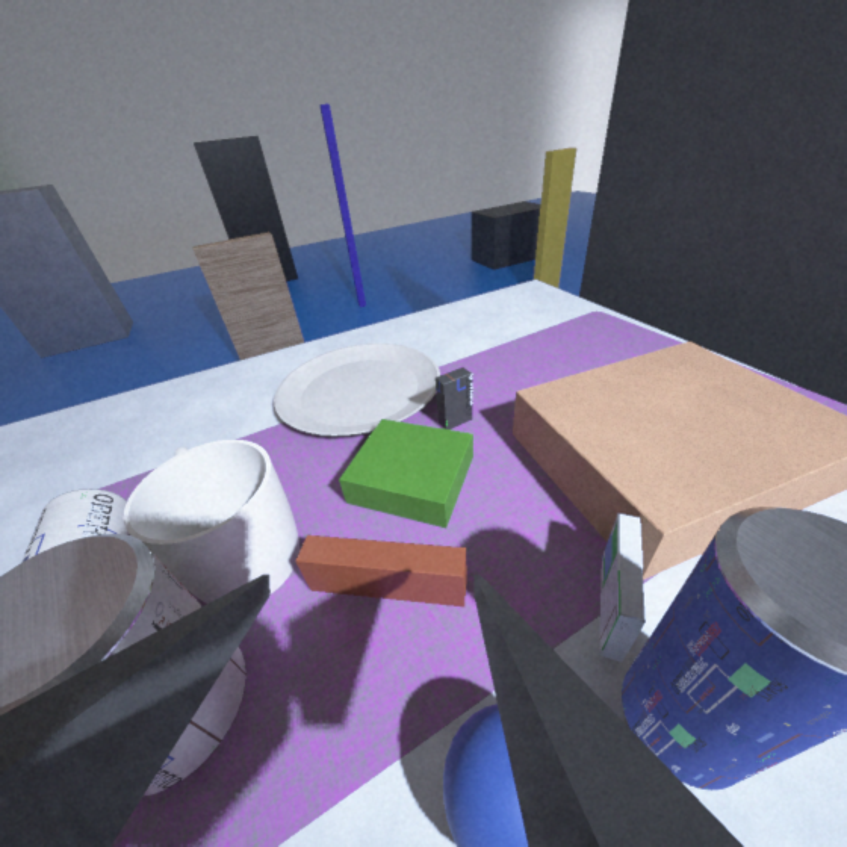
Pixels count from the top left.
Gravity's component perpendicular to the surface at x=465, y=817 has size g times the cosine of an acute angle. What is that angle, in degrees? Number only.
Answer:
53
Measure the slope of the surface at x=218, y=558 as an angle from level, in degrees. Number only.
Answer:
89
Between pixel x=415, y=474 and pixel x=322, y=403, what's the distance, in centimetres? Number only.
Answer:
18.1
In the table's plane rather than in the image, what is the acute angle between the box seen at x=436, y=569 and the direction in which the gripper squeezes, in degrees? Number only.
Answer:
9
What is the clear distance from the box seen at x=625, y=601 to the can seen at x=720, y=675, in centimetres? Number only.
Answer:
0.4
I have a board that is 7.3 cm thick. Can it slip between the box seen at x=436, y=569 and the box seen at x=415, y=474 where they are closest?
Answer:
no
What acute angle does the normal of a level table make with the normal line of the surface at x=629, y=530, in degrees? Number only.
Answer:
0
